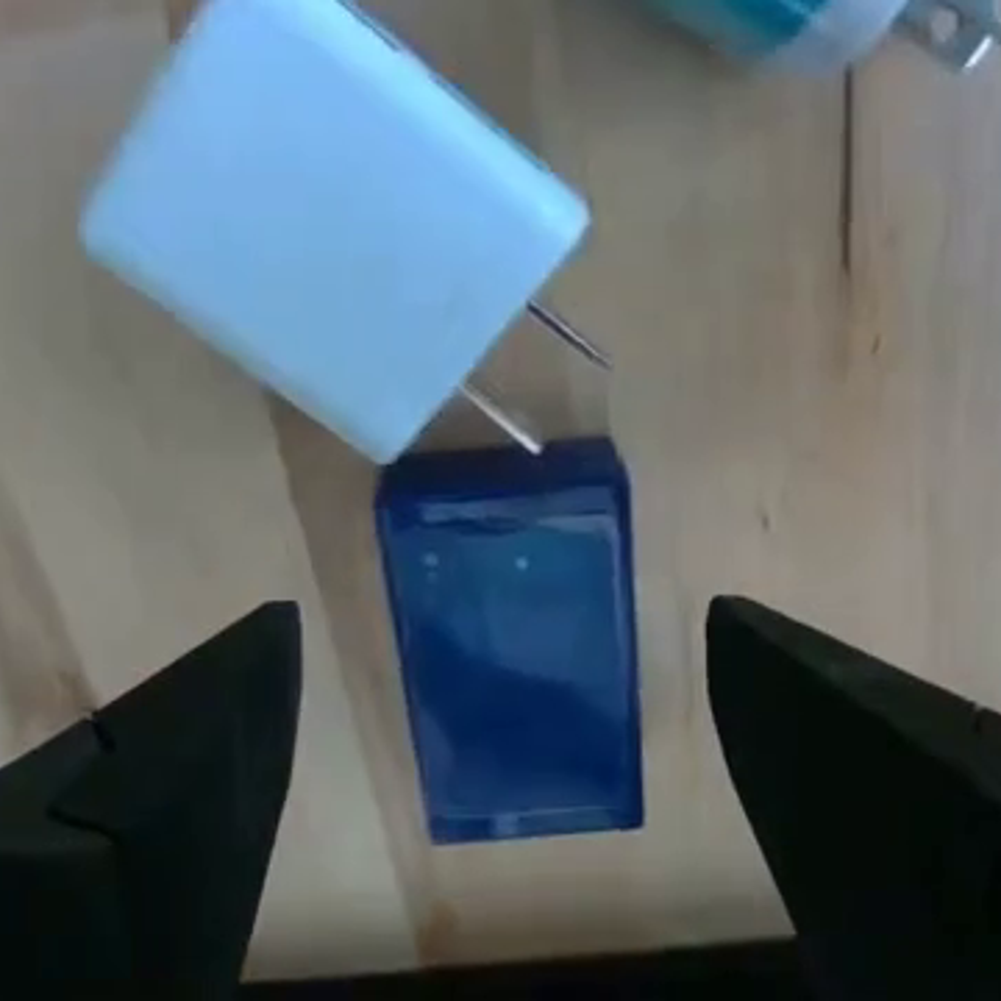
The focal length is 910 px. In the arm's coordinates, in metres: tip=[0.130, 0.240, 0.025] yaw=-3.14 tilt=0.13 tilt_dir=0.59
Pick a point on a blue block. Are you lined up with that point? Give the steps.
Blue block: at (510, 671)
Where the gripper would land: (527, 564)
Offset right in the image ≈ -0.001 m
Offset up in the image ≈ -0.018 m
Image right, in the arm's axes = (cos(yaw), sin(yaw)) = (cos(-3.14), sin(-3.14)) = (-1.000, -0.002)
Image up, in the arm's axes = (-sin(yaw), cos(yaw)) = (0.002, -1.000)
Move = offset right · image right + offset up · image up = -0.001 · (-1.000, -0.002) + (-0.018) · (0.002, -1.000) = (0.001, 0.018) m
New position = tip + move = (0.130, 0.240) + (0.001, 0.018) = (0.131, 0.258) m
Length of the move = √(0.001² + 0.018²) = 0.018 m
Lined up (within 0.02 m)? 0.018 < 0.02, so yes
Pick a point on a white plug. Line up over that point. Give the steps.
White plug: at (332, 226)
Where the gripper would land: (527, 564)
Offset right in the image ≈ -0.023 m
Offset up in the image ≈ 0.047 m
Image right, in the arm's axes = (cos(yaw), sin(yaw)) = (cos(-3.14), sin(-3.14)) = (-1.000, -0.002)
Image up, in the arm's axes = (-sin(yaw), cos(yaw)) = (0.002, -1.000)
Move = offset right · image right + offset up · image up = -0.023 · (-1.000, -0.002) + 0.047 · (0.002, -1.000) = (0.023, -0.047) m
New position = tip + move = (0.130, 0.240) + (0.023, -0.047) = (0.153, 0.193) m
Length of the move = √(0.023² + (-0.047)²) = 0.052 m
Lined up to begin with (within 0.02 m)? 0.052 ≥ 0.02, so no
